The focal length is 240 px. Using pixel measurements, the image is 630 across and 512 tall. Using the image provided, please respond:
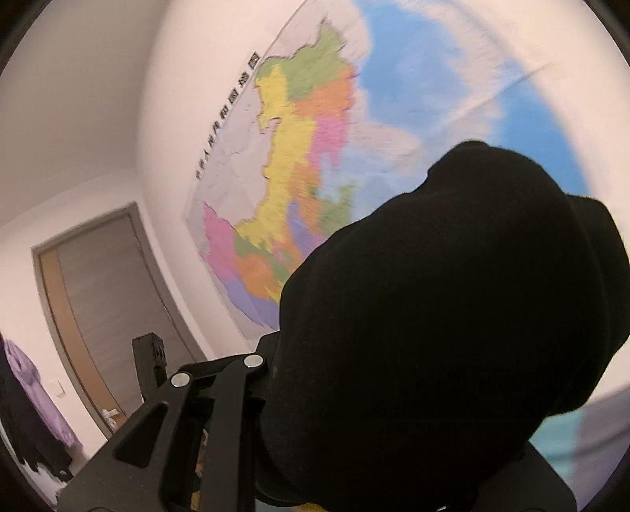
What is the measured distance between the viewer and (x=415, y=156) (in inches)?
8.67

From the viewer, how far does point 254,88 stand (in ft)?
1.079

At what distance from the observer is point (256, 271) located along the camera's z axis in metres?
0.533

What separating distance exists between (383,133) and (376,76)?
0.068 m

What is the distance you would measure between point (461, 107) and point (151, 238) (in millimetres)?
1571

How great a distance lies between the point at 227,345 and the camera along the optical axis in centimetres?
97.9

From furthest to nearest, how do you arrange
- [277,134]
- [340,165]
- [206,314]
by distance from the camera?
[206,314] > [277,134] > [340,165]

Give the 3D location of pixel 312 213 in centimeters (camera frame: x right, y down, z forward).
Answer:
(-0.5, -5.7, 35.0)

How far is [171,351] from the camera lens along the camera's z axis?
1.123 m

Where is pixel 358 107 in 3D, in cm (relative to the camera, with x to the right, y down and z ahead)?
(4.8, -16.5, 23.8)

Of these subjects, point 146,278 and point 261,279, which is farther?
point 146,278

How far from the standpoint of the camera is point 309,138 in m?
0.301

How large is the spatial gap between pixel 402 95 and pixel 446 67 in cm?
6.0

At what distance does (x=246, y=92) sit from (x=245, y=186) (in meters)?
0.180

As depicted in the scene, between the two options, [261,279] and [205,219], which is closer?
[261,279]

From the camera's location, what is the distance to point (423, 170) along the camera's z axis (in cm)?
22.1

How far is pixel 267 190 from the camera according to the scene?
0.399m
